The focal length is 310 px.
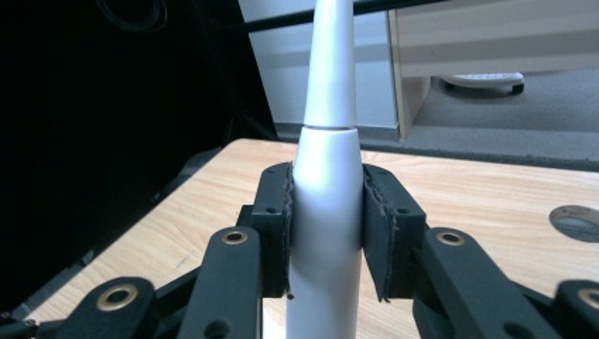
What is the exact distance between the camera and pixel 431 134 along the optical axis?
1.448m

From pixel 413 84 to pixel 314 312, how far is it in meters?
1.586

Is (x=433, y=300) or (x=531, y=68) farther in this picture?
(x=531, y=68)

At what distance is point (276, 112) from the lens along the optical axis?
171.4 cm

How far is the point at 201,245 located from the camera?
0.410m

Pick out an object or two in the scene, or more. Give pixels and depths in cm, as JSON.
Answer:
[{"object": "toothbrush handle", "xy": [325, 205], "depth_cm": 8.8}]

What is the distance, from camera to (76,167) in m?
0.718

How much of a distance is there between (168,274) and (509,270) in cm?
37.2

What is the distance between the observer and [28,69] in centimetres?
62.0

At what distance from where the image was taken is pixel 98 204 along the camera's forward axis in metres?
0.770

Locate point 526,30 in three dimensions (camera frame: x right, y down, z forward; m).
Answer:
(0.757, -0.462, 1.014)

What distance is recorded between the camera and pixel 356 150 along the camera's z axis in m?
0.091

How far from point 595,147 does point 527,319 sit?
4.997 ft

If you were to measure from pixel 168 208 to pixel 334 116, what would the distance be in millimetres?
474

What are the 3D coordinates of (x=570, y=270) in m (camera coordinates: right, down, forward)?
(0.237, 0.089, 0.266)

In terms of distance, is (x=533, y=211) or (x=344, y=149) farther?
(x=533, y=211)

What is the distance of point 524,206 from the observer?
12.99 inches

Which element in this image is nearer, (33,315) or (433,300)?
(433,300)
